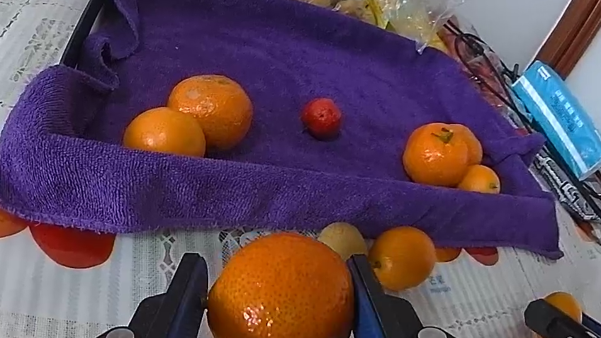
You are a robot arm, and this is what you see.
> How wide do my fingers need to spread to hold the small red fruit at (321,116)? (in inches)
About 0.9 in
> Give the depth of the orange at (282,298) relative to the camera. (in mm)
About 90 mm
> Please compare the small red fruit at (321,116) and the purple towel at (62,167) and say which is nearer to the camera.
The purple towel
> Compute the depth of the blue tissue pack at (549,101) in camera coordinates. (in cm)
About 39.6 cm
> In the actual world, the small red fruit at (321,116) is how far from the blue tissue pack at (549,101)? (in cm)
About 36.5 cm
